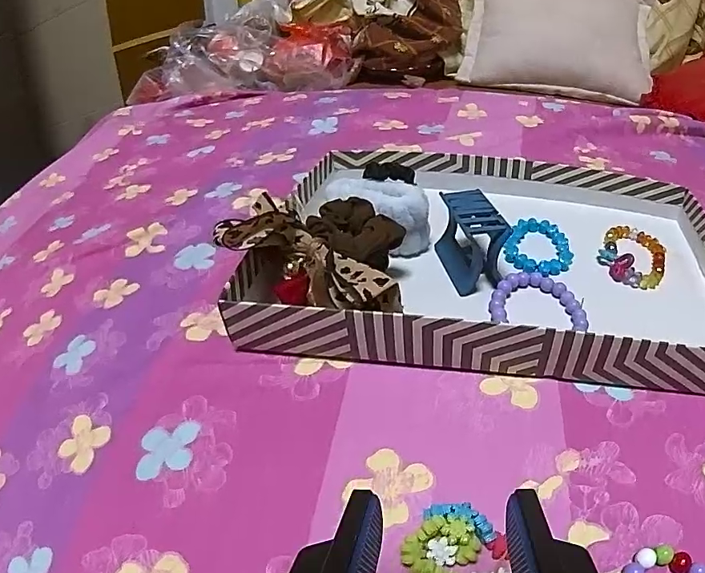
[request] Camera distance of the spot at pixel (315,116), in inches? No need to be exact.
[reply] Roughly 27 inches from the viewpoint.
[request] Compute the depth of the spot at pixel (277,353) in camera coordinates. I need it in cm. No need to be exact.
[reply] Depth: 29 centimeters.
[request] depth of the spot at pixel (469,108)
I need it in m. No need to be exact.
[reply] Approximately 0.66 meters.
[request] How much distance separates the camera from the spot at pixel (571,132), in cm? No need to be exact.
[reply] 53 centimeters or so.
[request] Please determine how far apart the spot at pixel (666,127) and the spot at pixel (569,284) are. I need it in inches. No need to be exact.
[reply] It comes to 18 inches.
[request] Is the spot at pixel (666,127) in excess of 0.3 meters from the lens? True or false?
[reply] true
